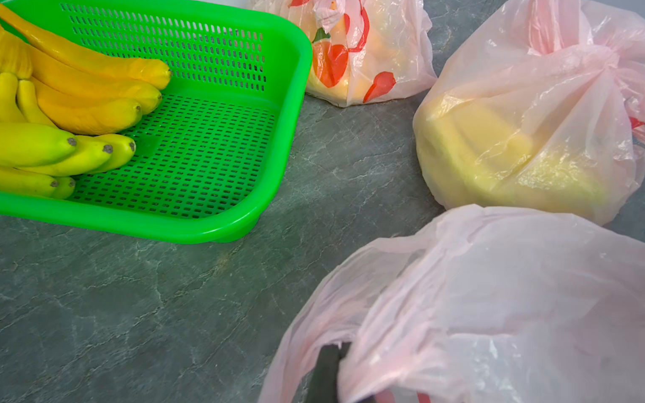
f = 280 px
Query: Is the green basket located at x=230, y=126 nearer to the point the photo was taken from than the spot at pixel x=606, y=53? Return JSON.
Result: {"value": false}
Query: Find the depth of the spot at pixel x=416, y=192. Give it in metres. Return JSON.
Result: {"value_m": 0.339}
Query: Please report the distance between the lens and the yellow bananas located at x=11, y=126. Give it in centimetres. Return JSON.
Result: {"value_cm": 23.3}
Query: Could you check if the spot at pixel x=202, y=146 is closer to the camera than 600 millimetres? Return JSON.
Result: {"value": true}
